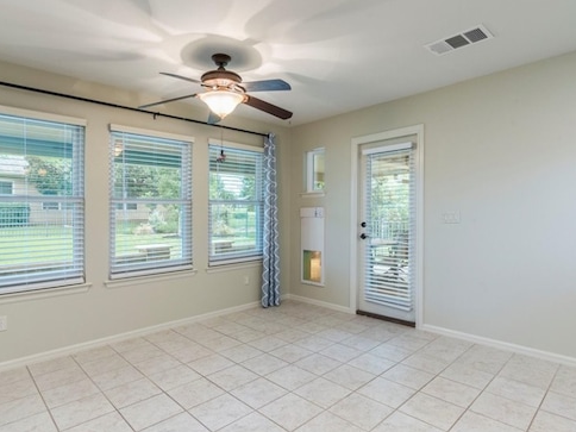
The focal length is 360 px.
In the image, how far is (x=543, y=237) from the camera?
3.15 m

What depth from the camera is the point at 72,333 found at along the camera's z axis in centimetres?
333

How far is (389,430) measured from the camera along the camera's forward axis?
85.2 inches

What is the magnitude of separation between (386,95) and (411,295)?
227cm

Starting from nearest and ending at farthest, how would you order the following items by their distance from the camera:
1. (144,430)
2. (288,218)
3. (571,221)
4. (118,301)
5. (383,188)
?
1. (144,430)
2. (571,221)
3. (118,301)
4. (383,188)
5. (288,218)

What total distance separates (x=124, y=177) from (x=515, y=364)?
4067 mm

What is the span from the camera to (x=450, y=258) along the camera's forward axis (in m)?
3.74

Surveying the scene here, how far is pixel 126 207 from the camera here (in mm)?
3736

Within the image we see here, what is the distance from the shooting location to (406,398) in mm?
2533

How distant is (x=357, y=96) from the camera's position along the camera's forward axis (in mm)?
4031

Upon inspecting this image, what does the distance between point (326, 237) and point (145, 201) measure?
238cm

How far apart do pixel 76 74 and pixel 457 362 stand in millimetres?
4318

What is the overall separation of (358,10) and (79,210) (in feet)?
9.82

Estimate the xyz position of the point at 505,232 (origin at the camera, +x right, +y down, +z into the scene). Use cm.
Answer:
(203, 16, 337)

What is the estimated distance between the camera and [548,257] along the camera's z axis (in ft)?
10.3

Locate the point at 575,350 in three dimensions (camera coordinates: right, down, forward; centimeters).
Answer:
(239, 112, 299)

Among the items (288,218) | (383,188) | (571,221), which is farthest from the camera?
(288,218)

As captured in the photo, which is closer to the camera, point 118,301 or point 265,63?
point 265,63

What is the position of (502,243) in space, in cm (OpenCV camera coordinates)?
(202, 26, 339)

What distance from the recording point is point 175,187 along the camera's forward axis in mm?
4111

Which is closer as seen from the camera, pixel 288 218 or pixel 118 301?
pixel 118 301

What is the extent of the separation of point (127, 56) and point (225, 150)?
1.81 m

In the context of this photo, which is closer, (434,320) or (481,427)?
(481,427)
